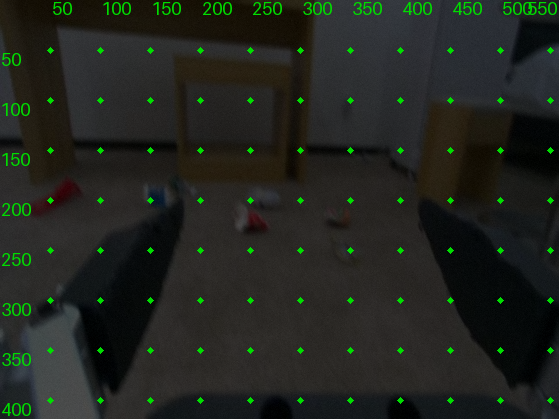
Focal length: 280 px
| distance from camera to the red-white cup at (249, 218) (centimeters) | 104 |
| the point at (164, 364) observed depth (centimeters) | 58 |
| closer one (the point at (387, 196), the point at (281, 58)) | point at (387, 196) |
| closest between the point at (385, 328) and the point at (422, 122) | point at (385, 328) |
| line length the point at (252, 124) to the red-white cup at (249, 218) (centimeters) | 112 |
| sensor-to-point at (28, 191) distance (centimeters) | 123 |
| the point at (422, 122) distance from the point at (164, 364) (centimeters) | 170 |
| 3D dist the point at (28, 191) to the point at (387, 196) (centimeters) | 173 |
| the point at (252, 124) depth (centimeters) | 204 |
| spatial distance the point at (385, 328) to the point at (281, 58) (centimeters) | 170 |
